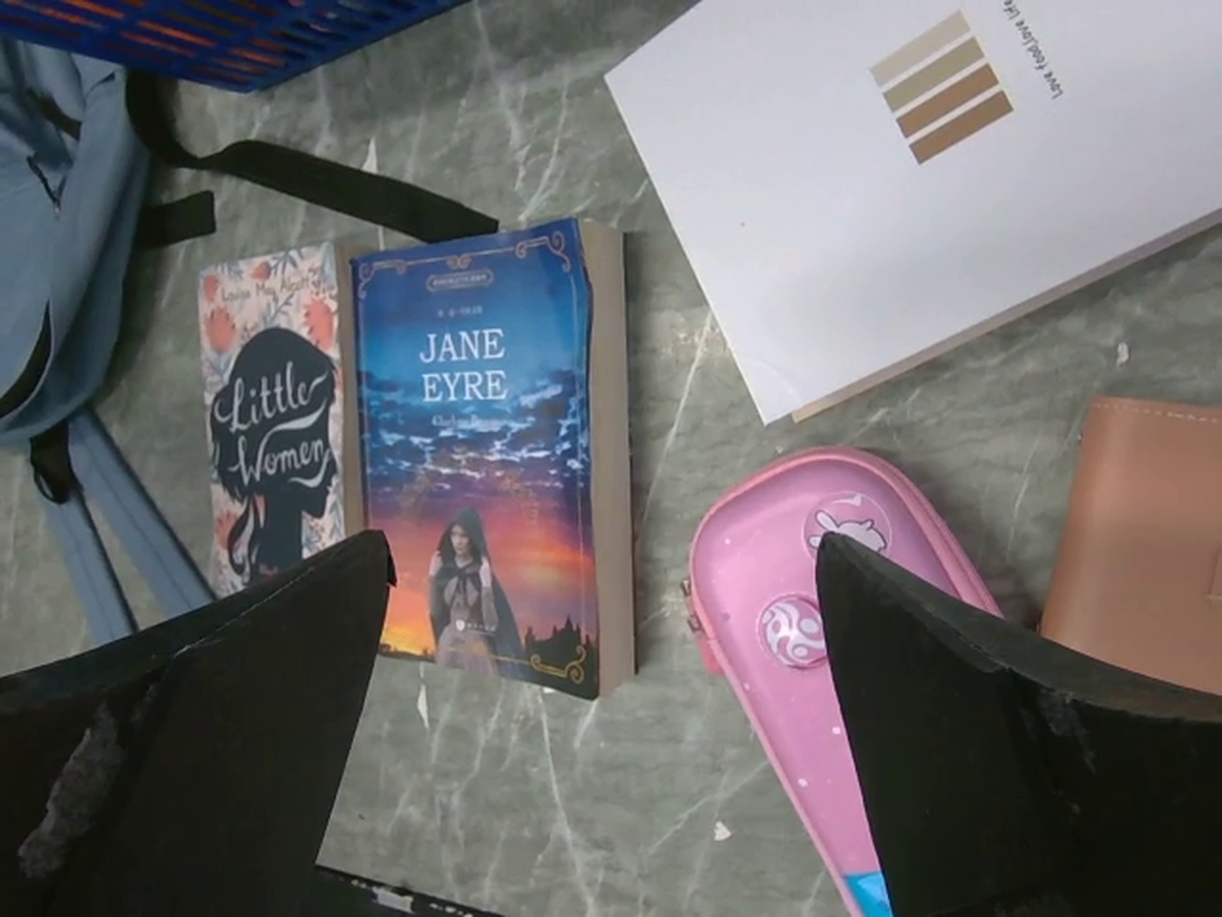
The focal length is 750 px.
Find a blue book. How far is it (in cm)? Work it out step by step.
Location: (489, 386)
Opposite edges: (486, 238), (499, 673)
Size in the image = sqrt((499 - 486)^2 + (673 - 238)^2) = 435 px
Physical size: about 20.6 cm
Distance = focal length * physical size / size in the image = 750 * 20.6 / 435 = 35.5 cm
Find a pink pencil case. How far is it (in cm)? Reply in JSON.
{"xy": [757, 621], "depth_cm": 29.2}
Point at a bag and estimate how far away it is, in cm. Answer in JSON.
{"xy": [79, 115], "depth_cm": 47.4}
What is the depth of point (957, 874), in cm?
8.5
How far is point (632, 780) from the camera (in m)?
0.37
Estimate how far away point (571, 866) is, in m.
0.39
